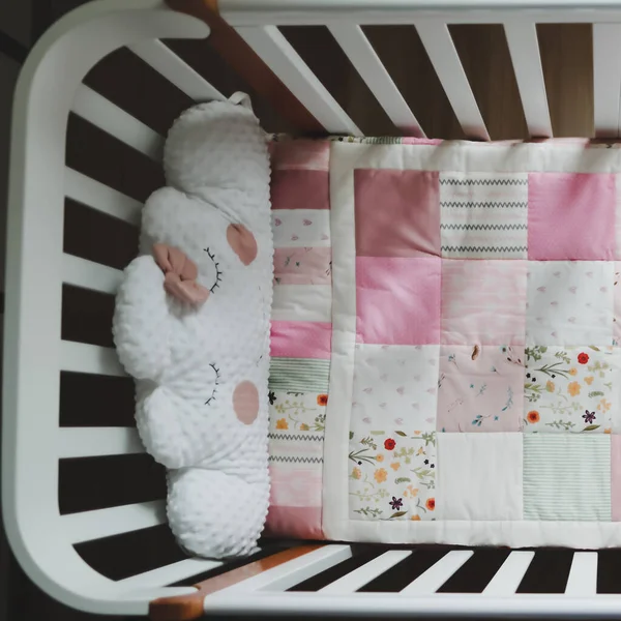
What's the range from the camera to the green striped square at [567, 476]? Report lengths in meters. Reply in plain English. The camera sees the green striped square at [567, 476] at a depth of 1.686 meters.
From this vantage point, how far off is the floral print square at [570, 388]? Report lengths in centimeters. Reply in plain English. In camera coordinates, the floral print square at [570, 388] has a depth of 169.9 centimeters.
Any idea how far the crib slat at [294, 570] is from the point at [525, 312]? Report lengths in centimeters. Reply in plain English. The Euclidean distance from the crib slat at [294, 570] to the point at [525, 312] measures 50.6 centimeters.
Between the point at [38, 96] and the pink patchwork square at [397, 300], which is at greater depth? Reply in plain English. Comparing the point at [38, 96] with the pink patchwork square at [397, 300], the object at greater depth is the pink patchwork square at [397, 300].
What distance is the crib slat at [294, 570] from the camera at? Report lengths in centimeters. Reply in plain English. In this image, the depth of the crib slat at [294, 570] is roughly 153.6 centimeters.
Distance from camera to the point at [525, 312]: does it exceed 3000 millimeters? no
